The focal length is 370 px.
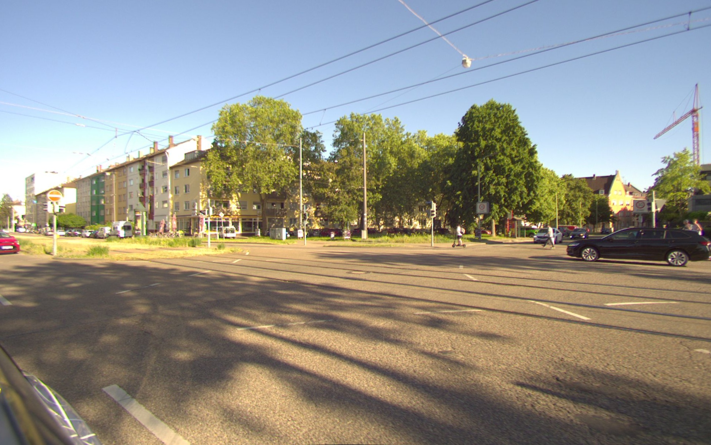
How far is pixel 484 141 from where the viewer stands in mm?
43719

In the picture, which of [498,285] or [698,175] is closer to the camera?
[498,285]

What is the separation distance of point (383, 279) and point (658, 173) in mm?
92765

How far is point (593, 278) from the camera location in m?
10.1

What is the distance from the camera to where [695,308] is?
20.0 ft

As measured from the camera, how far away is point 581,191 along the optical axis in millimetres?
76014

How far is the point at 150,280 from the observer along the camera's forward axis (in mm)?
10147

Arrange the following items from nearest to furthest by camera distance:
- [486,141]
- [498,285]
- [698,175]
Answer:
[498,285] < [486,141] < [698,175]

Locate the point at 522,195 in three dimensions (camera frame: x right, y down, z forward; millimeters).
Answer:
(19709, -2866, 42228)

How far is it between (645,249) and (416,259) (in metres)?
8.98

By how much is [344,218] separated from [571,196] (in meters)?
53.9

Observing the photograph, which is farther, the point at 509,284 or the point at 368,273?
the point at 368,273

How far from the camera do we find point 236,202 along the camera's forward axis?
64089 millimetres

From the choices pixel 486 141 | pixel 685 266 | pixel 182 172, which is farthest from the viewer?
pixel 182 172

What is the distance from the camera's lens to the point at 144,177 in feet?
250

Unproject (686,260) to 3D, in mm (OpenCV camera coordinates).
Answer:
(12577, 1422, 13834)

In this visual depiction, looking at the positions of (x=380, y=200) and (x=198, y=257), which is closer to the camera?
(x=198, y=257)

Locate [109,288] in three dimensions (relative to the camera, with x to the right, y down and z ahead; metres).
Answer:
(-5.80, 1.58, 8.92)

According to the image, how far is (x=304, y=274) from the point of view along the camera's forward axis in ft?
36.8

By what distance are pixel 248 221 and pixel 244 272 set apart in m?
55.2

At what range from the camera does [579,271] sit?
1169 centimetres

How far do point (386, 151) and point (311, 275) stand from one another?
42.1 metres

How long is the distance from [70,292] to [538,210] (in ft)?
161
